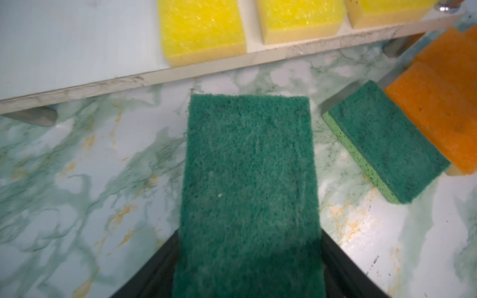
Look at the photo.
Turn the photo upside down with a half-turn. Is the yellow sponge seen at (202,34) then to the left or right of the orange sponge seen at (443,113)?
right
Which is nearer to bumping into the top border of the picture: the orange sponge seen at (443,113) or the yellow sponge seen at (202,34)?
the yellow sponge
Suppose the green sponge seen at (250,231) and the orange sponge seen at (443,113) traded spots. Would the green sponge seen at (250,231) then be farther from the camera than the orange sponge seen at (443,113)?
yes
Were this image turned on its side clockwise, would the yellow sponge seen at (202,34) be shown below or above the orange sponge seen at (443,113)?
above
